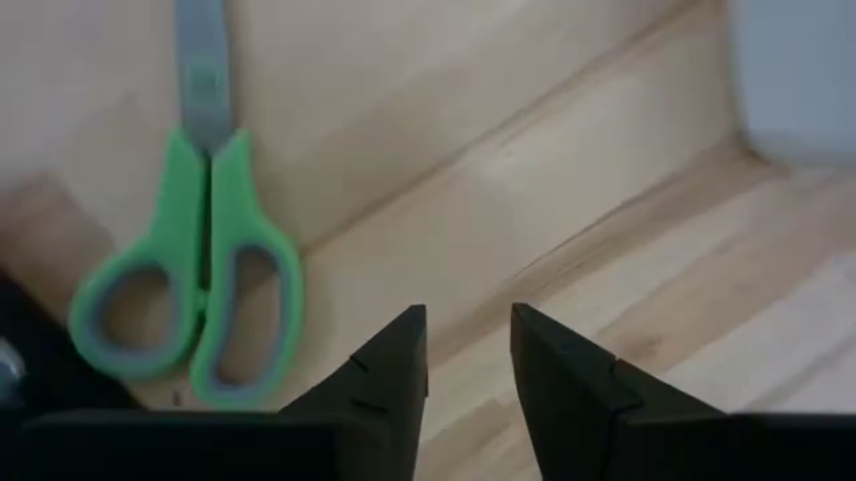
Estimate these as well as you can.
To point right at the green scissors, I need to shift 3.4 inches left and 1.0 inches up.
The axial distance from the jaws to the green scissors is 1.9 inches.
